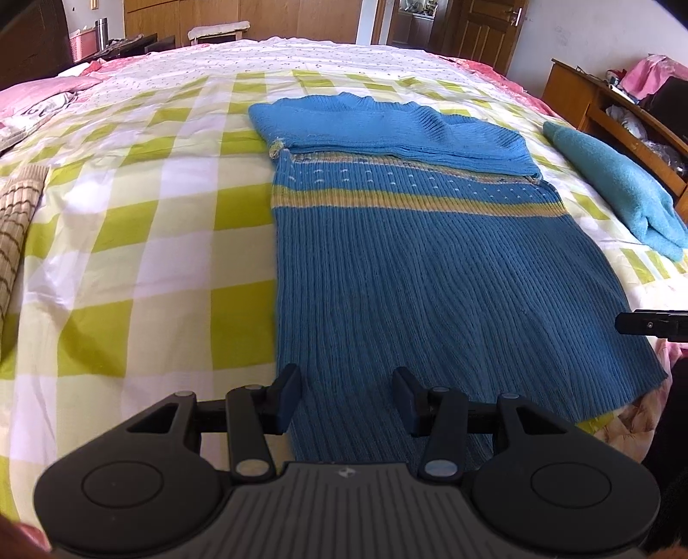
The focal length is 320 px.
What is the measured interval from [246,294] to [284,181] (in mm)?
108

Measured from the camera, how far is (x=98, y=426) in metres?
0.13

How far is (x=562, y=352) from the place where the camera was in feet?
0.59

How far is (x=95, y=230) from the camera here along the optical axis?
0.21m

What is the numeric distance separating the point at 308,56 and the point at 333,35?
162.0 centimetres

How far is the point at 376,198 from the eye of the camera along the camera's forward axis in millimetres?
258

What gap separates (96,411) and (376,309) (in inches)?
6.91

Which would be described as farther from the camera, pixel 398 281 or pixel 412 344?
pixel 398 281

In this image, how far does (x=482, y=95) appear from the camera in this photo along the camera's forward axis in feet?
2.00

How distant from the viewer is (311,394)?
0.499 ft

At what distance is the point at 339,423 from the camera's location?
14.4cm

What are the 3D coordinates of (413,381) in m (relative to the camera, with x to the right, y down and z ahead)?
(0.026, 0.032, 0.119)

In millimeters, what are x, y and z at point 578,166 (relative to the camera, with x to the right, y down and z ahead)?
(418, -237, 427)

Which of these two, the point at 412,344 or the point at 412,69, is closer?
the point at 412,344

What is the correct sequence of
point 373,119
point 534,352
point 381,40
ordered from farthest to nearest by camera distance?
point 381,40 > point 373,119 > point 534,352

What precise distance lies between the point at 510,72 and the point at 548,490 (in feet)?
9.43

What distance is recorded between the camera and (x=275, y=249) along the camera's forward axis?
0.22 meters

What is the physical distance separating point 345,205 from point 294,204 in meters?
0.04

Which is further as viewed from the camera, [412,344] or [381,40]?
[381,40]

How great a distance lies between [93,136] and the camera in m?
0.30

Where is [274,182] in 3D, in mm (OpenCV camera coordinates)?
(-58, -94, 246)

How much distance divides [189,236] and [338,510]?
0.726 feet

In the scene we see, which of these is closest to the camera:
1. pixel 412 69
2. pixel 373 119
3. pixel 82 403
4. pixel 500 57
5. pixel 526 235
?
pixel 82 403
